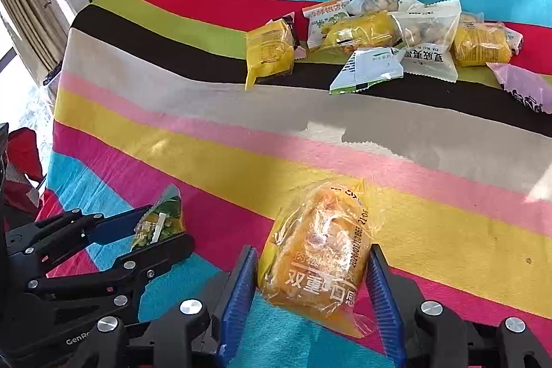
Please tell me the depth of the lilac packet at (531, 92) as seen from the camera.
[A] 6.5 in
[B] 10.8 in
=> A
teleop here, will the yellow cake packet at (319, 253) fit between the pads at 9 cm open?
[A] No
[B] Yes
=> B
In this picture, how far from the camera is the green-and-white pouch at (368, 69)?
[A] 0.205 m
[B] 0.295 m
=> A
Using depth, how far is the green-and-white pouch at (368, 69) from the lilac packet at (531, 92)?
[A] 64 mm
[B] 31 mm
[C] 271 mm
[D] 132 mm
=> D
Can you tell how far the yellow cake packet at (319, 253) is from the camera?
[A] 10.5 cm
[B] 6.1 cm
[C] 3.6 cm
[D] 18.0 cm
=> A
